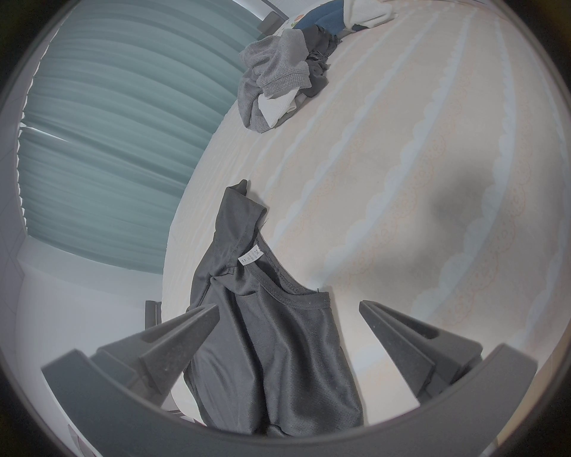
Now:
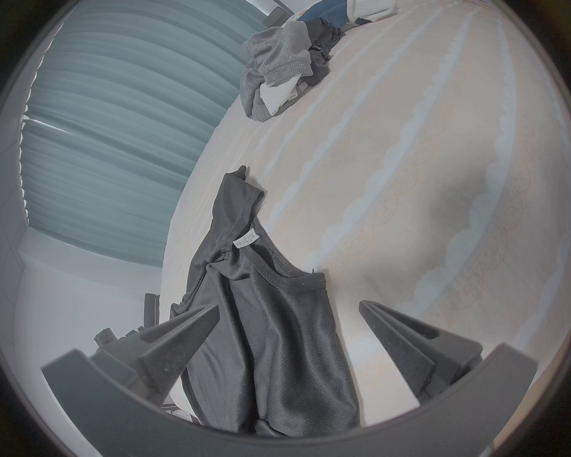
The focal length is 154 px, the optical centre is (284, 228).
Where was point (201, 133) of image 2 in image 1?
[198, 140]
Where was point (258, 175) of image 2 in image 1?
[260, 190]
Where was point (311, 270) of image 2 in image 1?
[316, 289]
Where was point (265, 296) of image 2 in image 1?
[273, 313]
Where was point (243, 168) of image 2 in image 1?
[244, 182]
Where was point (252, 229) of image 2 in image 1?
[256, 246]
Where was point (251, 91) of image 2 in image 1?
[249, 102]
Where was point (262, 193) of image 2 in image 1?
[265, 209]
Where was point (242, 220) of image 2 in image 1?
[246, 236]
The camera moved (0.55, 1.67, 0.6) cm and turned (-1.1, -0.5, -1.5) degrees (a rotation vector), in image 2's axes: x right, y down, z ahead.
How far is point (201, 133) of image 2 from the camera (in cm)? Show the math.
Same point in image 1: (198, 140)
Lens distortion: too large to triangulate
Depth by eye ≈ 114.3 cm
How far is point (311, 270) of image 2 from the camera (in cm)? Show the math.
Same point in image 1: (316, 289)
Lens distortion: small
Corrected for the turn = (316, 289) rotated by (1.1, 0.5, 1.5) degrees = (316, 287)
Parallax in y = 287 - 270 = 17 px
Pixels from centre = 287 - 228 = 59 px
Depth = (focal length × move down - pixels from centre × move ahead) / parallax = (154 × 1.67 - 59 × 0.6) / 17 = (257.18 - 35.4) / 17 = 221.78 / 17 = 13.0 cm
